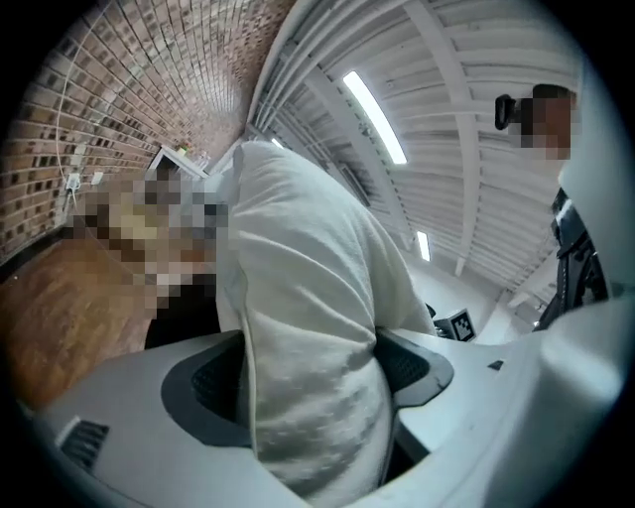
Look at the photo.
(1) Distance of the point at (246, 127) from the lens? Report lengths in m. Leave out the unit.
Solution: 3.3
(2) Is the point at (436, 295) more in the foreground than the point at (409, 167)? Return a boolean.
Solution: false
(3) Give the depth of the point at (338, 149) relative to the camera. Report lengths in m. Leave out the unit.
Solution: 3.0
